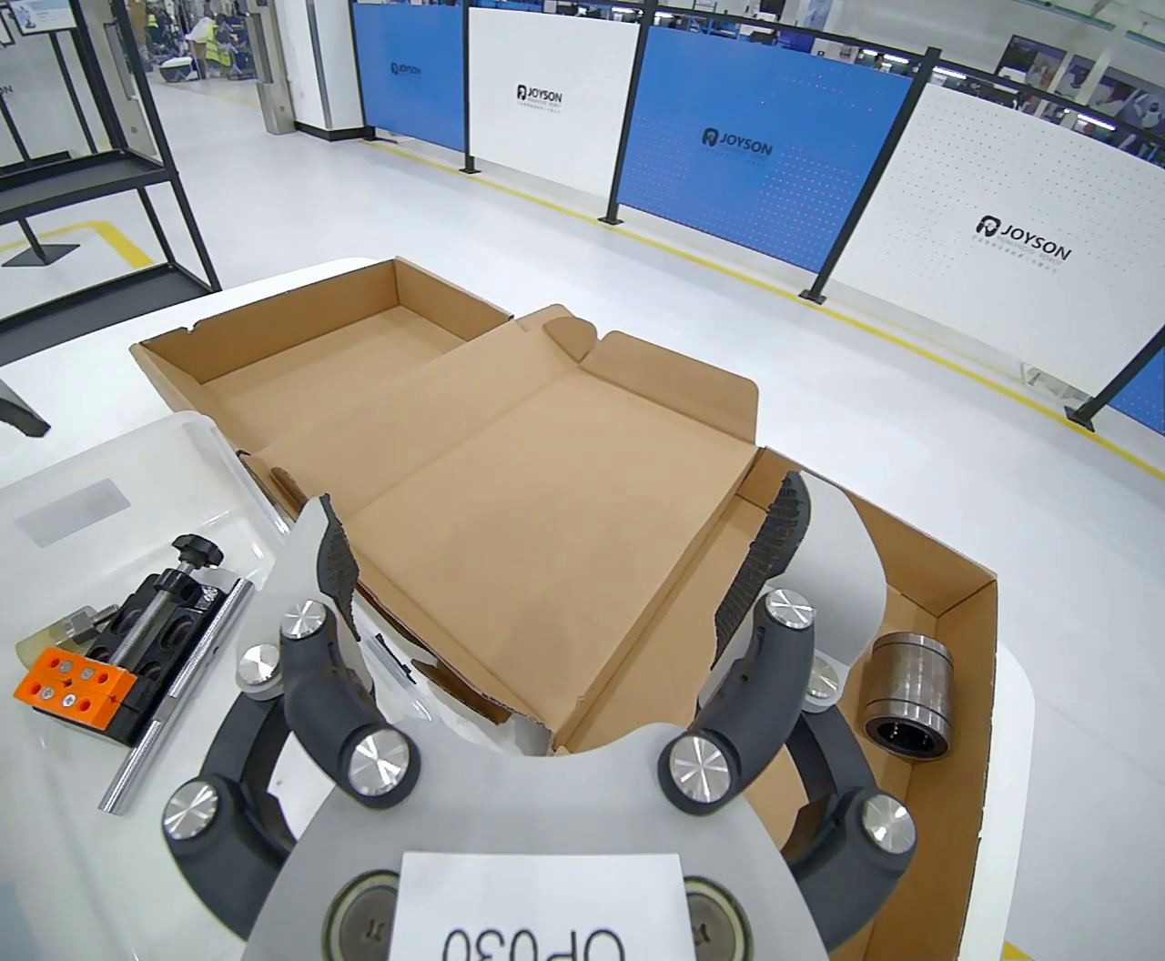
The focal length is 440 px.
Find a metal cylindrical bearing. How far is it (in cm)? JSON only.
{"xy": [910, 697], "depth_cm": 27.1}
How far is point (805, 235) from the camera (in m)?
2.26
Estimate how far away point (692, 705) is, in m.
0.30
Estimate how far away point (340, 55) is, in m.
3.41
